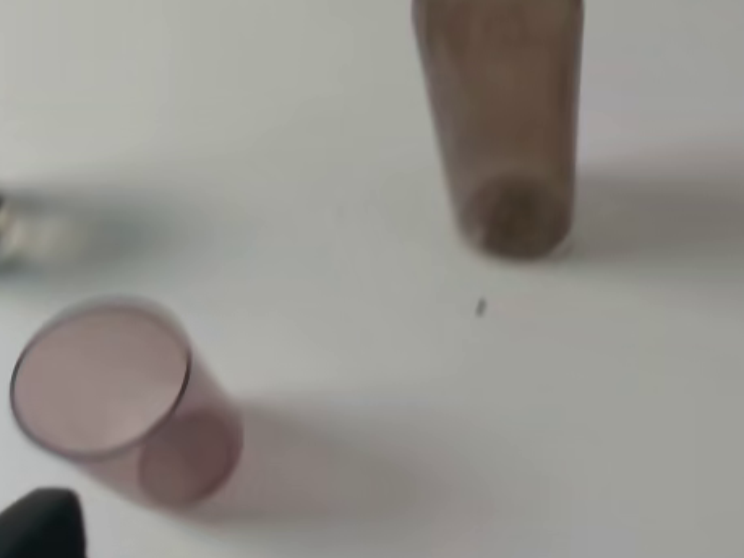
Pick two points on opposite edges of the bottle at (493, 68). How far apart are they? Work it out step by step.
Real span ≈ 6.3 cm
Edge pixels: (423, 68), (579, 68)
Span in pixels = 579 - 423 = 156 px
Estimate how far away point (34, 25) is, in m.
0.626
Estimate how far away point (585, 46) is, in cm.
58.4
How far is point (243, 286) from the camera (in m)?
0.506
